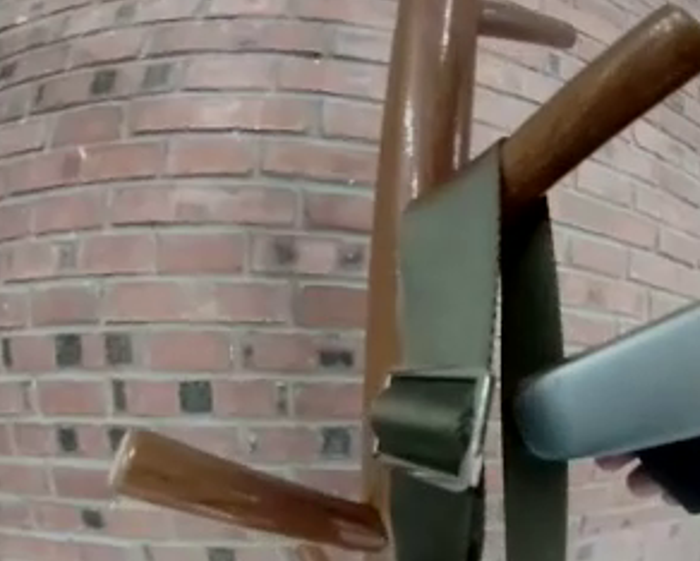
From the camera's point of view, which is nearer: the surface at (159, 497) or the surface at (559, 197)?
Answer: the surface at (159, 497)
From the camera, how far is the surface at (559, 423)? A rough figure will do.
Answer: about 8 centimetres
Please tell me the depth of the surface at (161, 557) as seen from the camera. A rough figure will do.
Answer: about 42 centimetres
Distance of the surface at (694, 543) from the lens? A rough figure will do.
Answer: about 43 centimetres
